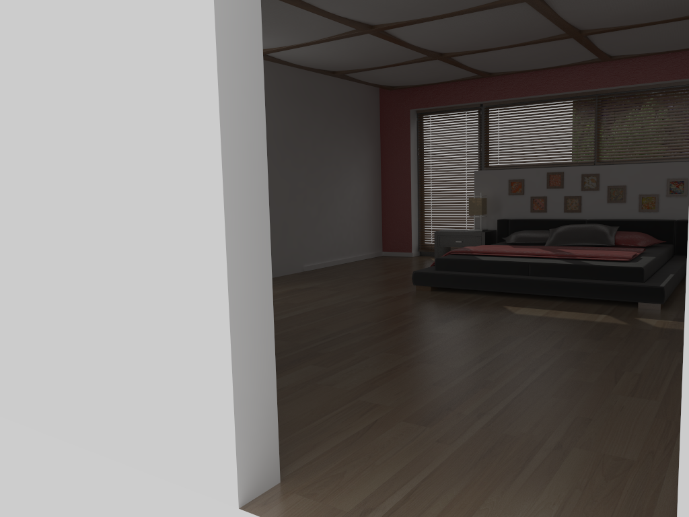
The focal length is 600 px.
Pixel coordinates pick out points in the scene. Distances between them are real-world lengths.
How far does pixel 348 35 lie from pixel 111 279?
12.8ft

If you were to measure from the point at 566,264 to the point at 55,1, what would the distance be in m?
4.31

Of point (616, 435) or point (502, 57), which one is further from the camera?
point (502, 57)

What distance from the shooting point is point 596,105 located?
726 cm

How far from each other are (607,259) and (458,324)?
1.79 metres

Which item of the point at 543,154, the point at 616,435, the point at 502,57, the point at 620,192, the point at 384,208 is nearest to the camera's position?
the point at 616,435

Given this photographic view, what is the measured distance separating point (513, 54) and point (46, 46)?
508 cm

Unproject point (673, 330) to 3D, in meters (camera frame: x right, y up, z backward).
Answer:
(2.19, -0.48, -3.98)

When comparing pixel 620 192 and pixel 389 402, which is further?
pixel 620 192

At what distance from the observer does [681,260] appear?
19.9 feet

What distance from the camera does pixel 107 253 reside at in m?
2.13

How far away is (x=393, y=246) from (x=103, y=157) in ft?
22.8

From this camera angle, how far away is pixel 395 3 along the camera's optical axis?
14.1 feet

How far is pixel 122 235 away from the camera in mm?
2067

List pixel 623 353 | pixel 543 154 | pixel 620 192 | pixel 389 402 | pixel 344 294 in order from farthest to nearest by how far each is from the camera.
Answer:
1. pixel 543 154
2. pixel 620 192
3. pixel 344 294
4. pixel 623 353
5. pixel 389 402

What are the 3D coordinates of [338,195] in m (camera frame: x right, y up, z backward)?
(-0.09, 0.84, -7.96)

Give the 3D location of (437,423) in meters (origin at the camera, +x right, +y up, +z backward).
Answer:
(0.39, -0.69, -2.52)

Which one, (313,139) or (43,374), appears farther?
(313,139)

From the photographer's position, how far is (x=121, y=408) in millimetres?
2182

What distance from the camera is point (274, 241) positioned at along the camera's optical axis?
6933 millimetres

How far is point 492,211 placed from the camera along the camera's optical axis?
7.83 m

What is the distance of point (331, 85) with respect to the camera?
7.73m

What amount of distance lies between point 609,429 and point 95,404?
2029 mm
